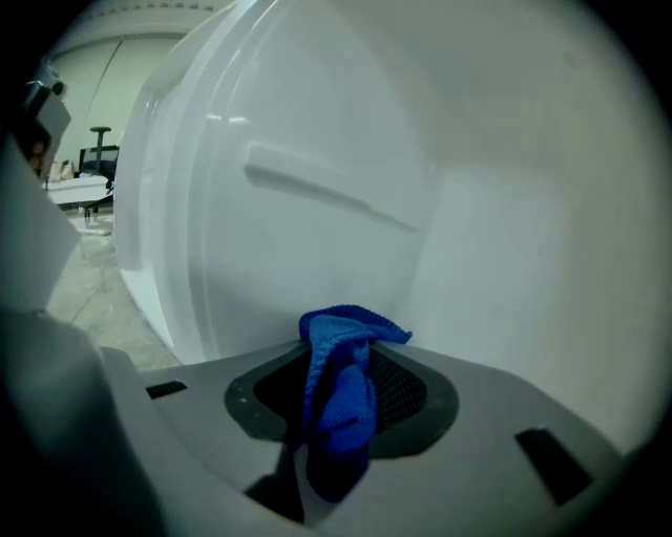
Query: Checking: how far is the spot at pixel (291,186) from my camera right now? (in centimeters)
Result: Maybe 7.2 cm.
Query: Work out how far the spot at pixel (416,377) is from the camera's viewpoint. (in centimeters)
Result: Estimated at 5.5 cm.
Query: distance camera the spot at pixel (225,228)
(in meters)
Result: Somewhere near 0.064 m.
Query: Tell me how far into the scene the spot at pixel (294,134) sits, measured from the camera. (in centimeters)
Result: 6.2 cm from the camera.
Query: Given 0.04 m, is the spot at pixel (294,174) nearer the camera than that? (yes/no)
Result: No.
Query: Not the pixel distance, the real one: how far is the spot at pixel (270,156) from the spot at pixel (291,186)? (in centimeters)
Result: 1.7 cm
